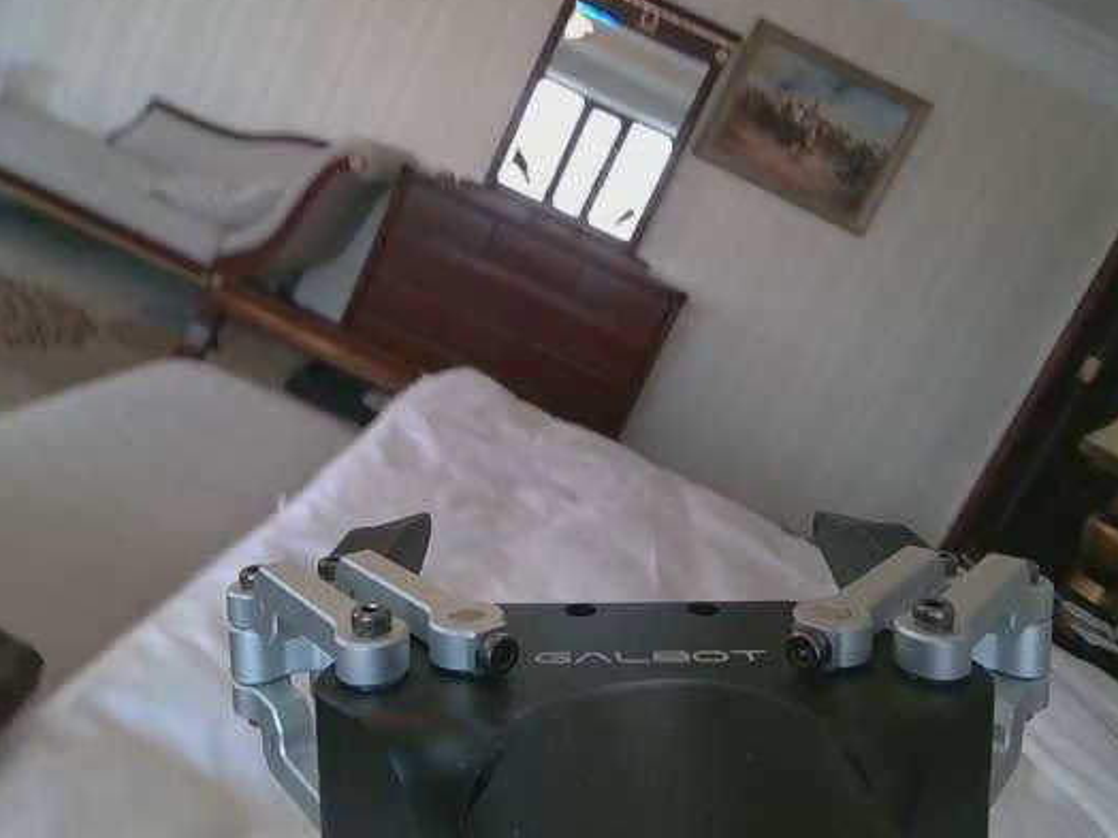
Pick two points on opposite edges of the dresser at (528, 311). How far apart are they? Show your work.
True size ≈ 112.3 cm
Edges: (375, 244), (651, 365)
Apparent size = √((651 - 375)² + (365 - 244)²) = 301 px
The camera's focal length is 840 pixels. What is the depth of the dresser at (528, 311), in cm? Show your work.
Distance from the camera = focal length × true size / apparent size = 840 × 112.3 / 301 = 313.4 cm
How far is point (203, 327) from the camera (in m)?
1.698
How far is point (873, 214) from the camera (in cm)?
350.4
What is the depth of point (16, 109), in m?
3.236
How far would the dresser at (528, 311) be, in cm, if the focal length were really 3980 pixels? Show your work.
Distance from the camera = focal length × true size / apparent size = 3980 × 112.3 / 301 = 1484.9 cm
